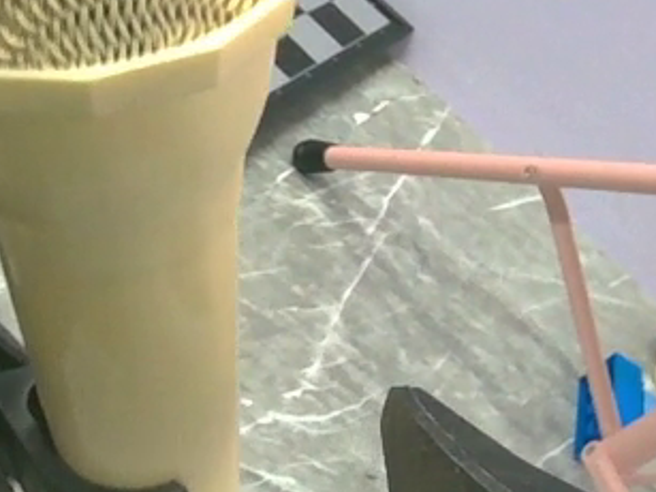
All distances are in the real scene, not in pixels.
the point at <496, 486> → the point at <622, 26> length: 58.7 centimetres
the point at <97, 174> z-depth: 9.8 centimetres
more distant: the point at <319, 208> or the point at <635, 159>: the point at <635, 159>
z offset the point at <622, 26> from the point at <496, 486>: 53.7 centimetres
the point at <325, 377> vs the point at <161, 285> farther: the point at <325, 377>
